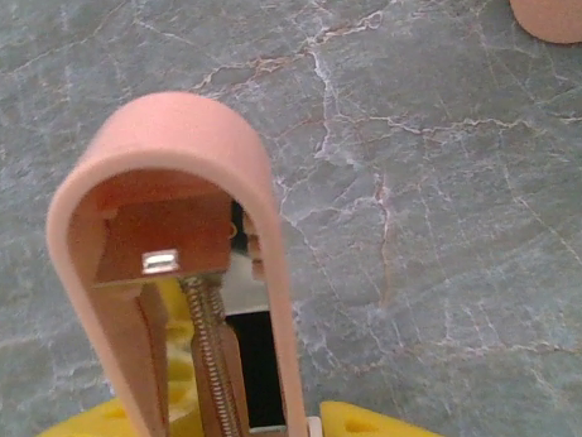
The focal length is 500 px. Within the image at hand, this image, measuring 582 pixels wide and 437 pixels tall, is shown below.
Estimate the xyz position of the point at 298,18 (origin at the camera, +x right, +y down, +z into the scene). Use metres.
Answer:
(0.002, -0.072, 0.180)

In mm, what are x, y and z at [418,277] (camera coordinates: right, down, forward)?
(39, 18, 153)

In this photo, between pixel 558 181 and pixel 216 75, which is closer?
pixel 558 181

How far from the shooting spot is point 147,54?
18.6cm

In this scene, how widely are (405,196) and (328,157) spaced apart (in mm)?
28

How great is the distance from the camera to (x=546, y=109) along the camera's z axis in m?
0.16

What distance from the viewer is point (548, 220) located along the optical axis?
152 mm

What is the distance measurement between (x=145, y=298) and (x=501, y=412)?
122 millimetres

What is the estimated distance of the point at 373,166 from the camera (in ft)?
0.54

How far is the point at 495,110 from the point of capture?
162 mm

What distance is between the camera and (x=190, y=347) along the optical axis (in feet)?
0.21

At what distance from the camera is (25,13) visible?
0.20 metres

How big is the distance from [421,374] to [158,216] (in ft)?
0.38

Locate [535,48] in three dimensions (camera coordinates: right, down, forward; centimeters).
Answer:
(7.9, -5.5, 16.6)

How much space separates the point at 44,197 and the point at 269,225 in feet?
0.52

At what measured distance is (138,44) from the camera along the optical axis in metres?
0.19

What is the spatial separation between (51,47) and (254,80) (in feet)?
0.28

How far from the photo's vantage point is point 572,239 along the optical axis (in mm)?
150

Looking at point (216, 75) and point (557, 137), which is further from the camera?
point (216, 75)

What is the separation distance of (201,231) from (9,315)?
152mm

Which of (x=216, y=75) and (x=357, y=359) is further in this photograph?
(x=216, y=75)
